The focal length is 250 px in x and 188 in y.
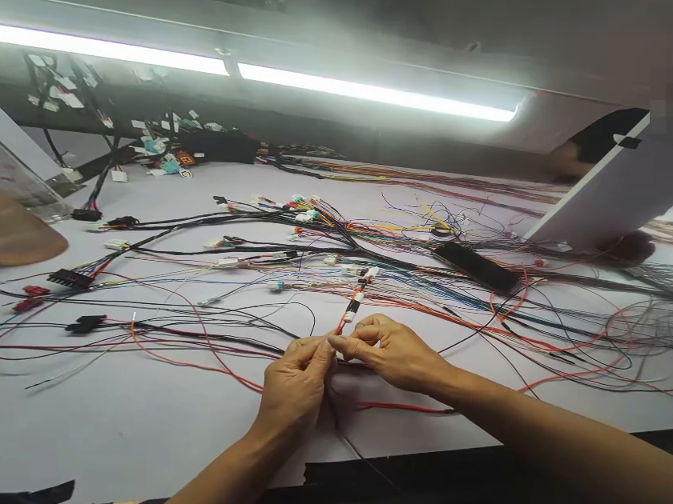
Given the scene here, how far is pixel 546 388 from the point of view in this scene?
270 millimetres

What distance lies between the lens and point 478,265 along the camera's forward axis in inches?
22.42

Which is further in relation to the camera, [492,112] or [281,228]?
[281,228]

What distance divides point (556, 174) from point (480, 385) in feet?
4.611

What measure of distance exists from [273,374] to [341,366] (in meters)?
0.100

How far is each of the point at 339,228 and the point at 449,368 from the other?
38.4 cm

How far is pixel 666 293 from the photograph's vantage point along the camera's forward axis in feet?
1.355

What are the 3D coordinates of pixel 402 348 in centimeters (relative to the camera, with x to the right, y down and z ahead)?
(6.2, 12.1, 22.3)

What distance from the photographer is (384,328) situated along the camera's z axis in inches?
9.98

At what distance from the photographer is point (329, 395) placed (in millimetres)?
279

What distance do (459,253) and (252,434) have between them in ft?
1.812

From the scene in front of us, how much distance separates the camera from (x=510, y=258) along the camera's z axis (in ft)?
1.557

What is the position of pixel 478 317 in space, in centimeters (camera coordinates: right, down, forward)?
(22.3, 13.7, 35.7)

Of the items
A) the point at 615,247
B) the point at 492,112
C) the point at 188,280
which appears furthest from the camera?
the point at 615,247

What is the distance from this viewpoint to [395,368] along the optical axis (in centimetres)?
21.2

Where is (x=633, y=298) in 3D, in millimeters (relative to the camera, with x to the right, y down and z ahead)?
(590, 123, 396)

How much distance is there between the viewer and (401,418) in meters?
0.256

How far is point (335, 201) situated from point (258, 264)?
293 mm

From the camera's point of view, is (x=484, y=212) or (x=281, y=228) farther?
(x=484, y=212)

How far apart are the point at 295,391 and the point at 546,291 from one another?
46.9 cm

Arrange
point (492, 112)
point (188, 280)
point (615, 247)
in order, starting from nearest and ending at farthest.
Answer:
point (492, 112), point (188, 280), point (615, 247)

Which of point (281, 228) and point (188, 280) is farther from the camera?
point (281, 228)

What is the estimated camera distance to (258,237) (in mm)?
502
